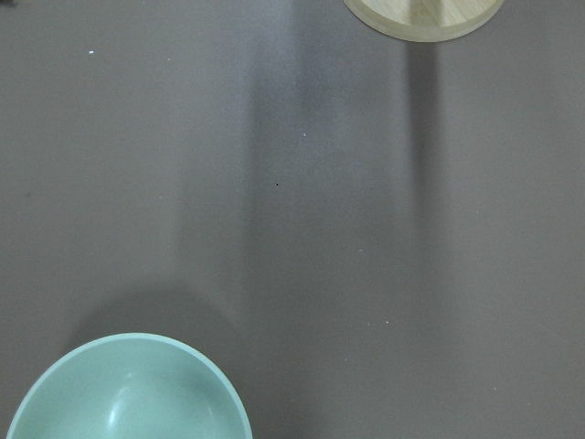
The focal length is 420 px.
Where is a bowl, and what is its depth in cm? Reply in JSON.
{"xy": [129, 386], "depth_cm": 28.0}
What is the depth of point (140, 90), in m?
0.328
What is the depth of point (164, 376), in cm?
27.8
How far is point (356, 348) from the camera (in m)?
0.291
